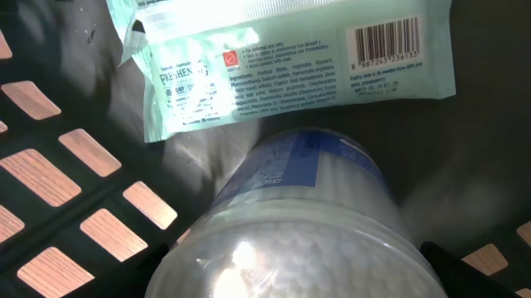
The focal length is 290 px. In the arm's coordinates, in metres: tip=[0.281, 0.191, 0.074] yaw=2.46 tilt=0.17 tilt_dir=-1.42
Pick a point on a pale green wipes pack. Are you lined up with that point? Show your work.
Pale green wipes pack: at (245, 57)
Going straight down, the gripper lands at: (286, 259)
Error right in the image ≈ -0.021 m
Error up in the image ≈ 0.062 m
Image right, in the arm's axes = (cos(yaw), sin(yaw)) = (cos(2.46), sin(2.46)) = (-0.777, 0.630)
Image up, in the arm's axes = (-sin(yaw), cos(yaw)) = (-0.630, -0.777)
Move = error right × image right + error up × image up = -0.021 × (-0.777, 0.630) + 0.062 × (-0.630, -0.777) = (-0.023, -0.061) m
New position = tip + move = (0.281, 0.191) + (-0.023, -0.061) = (0.258, 0.130) m
Distance to move = √((-0.023)² + (-0.061)²) = 0.065 m
Lined up (within 0.02 m)? 0.065 ≥ 0.02, so no
